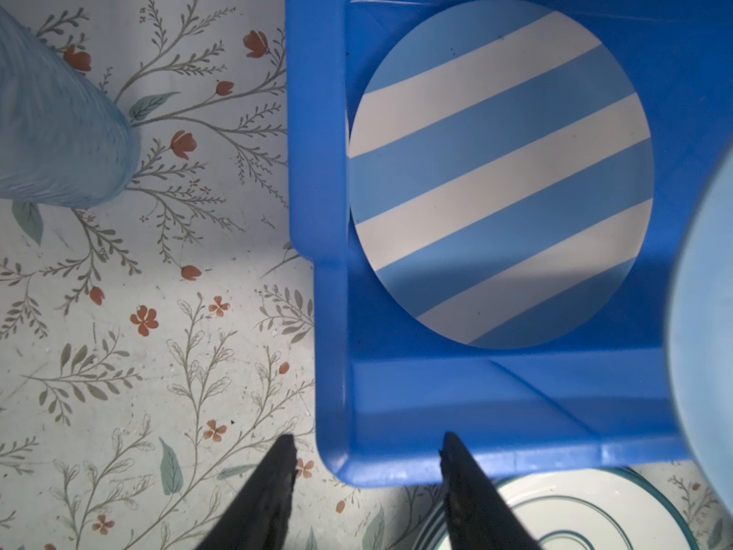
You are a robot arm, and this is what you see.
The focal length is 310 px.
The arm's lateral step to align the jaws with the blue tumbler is 12.9 centimetres to the left.
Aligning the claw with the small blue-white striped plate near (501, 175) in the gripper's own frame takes 9.1 centimetres to the right and 5.2 centimetres up.
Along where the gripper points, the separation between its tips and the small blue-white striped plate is 14.3 centimetres.
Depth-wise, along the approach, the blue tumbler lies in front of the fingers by 6.9 centimetres.
